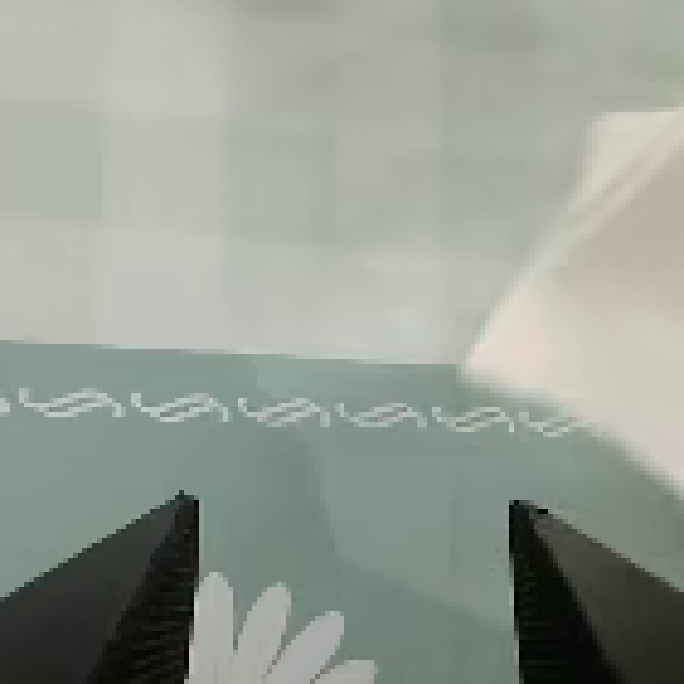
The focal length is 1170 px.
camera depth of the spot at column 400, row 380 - 40.0 cm
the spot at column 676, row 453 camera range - 43.1 cm
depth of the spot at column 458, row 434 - 40.4 cm
